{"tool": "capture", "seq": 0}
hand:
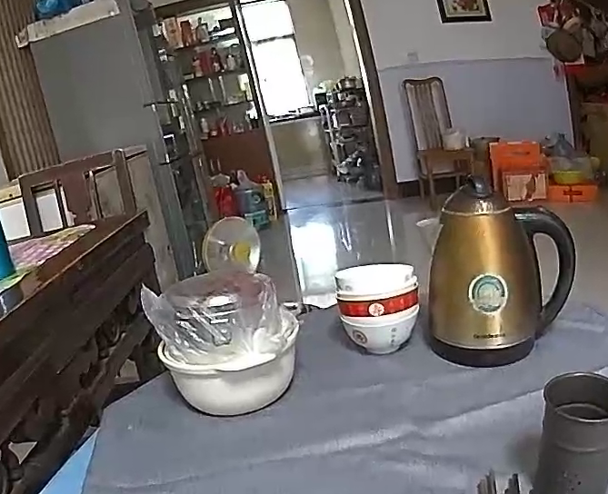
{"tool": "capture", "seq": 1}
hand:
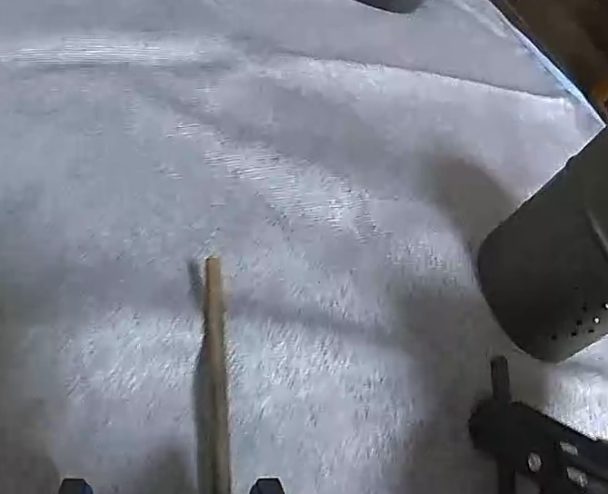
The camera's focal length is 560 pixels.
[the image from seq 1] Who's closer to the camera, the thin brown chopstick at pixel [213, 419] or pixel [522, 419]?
thin brown chopstick at pixel [213, 419]
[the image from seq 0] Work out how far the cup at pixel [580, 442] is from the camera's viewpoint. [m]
0.41
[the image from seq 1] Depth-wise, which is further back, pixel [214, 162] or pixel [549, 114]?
pixel [549, 114]
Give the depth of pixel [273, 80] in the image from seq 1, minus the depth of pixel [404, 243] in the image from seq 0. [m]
-3.29
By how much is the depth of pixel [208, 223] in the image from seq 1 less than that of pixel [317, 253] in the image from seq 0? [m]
3.39
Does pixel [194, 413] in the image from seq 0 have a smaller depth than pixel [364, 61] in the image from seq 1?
no
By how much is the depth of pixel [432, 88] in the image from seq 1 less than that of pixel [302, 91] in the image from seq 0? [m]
4.68
